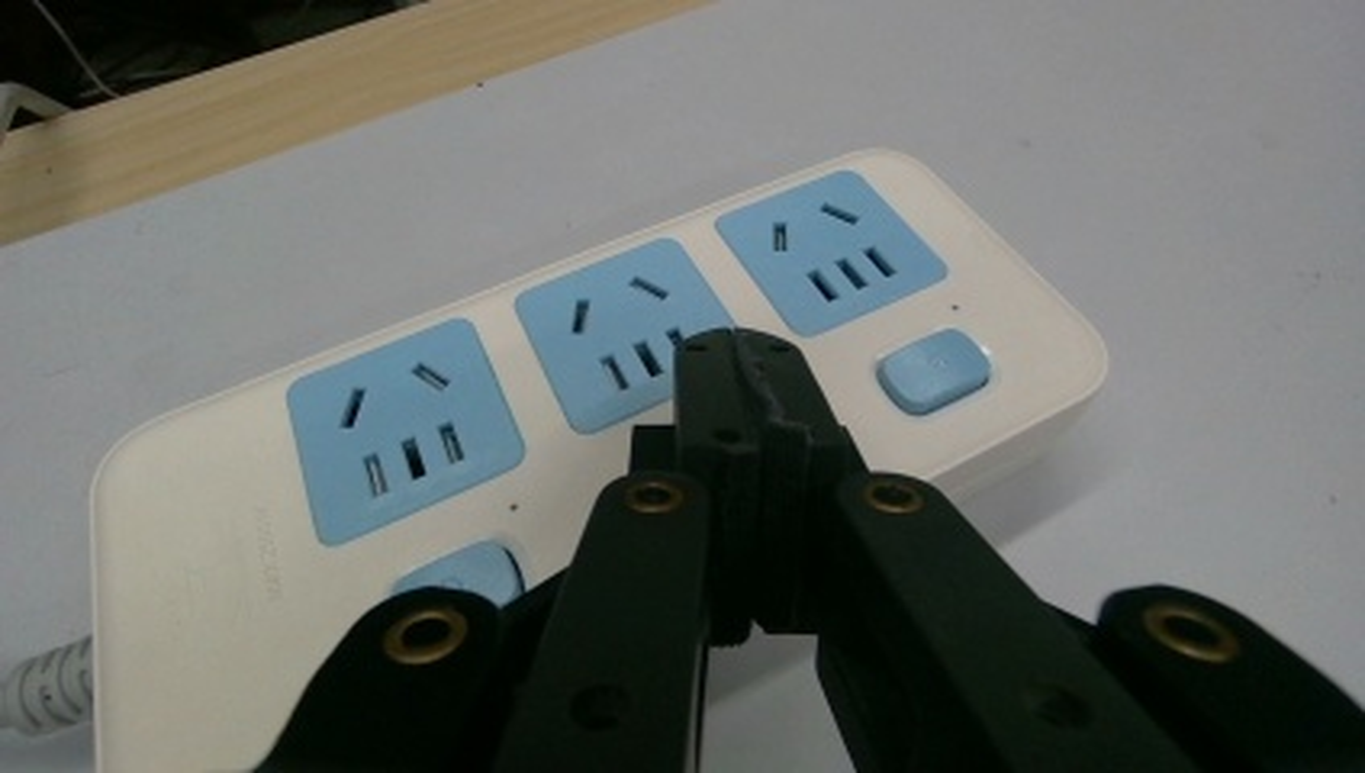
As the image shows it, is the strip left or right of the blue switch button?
Left.
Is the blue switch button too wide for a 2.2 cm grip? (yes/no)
No.
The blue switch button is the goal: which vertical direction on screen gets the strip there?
Up.
